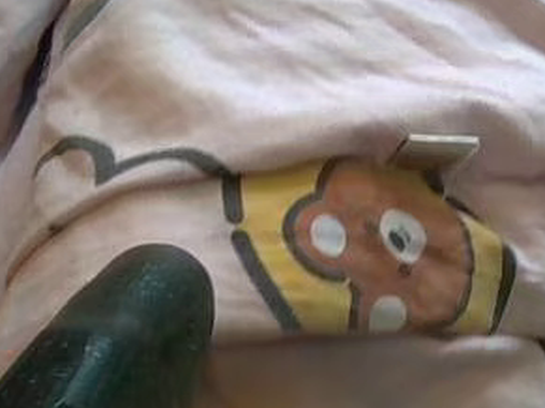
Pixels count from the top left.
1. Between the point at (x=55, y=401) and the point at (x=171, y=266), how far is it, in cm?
3.4 cm
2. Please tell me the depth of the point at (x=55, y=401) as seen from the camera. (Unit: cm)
6.6 cm
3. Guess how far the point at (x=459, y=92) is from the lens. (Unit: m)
0.199 m
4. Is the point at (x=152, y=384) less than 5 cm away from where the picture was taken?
no
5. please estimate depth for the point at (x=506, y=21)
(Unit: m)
0.231 m
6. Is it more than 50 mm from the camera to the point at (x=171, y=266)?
yes
